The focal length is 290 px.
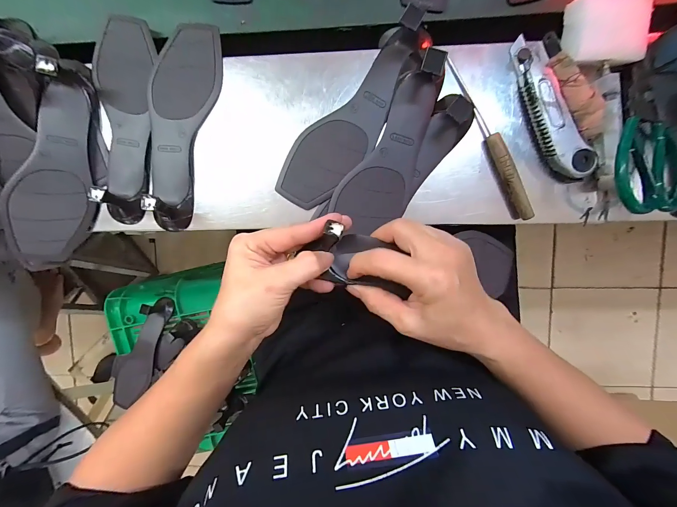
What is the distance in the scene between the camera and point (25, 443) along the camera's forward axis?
534 mm

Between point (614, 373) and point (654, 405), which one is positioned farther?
point (614, 373)

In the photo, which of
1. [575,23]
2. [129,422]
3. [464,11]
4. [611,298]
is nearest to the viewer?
[129,422]

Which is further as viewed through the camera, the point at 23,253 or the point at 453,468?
the point at 23,253

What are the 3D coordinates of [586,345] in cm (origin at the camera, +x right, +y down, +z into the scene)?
(115.7, 43.2, 132.9)

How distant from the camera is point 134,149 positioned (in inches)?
13.20

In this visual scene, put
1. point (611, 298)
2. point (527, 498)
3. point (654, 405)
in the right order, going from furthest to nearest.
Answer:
point (611, 298) → point (654, 405) → point (527, 498)

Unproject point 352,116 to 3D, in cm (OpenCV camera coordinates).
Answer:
(1.6, -15.4, 32.3)

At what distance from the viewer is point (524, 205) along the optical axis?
317mm

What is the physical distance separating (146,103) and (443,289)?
0.38 meters

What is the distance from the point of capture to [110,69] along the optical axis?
0.33 m

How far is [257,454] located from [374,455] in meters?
0.07

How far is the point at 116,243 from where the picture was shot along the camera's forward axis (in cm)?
111.4

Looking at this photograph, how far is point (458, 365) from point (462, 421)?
65 millimetres

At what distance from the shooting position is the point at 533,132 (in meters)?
0.32

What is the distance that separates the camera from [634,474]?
0.694ft

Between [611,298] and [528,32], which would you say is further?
[611,298]

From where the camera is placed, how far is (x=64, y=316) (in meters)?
1.18

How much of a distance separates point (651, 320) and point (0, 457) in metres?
1.88

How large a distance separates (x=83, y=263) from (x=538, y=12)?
1274 millimetres

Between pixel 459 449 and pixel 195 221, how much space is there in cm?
34.6

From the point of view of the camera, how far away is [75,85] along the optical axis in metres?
0.33

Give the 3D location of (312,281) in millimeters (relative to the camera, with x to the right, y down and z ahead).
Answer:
(-24, 27, 264)
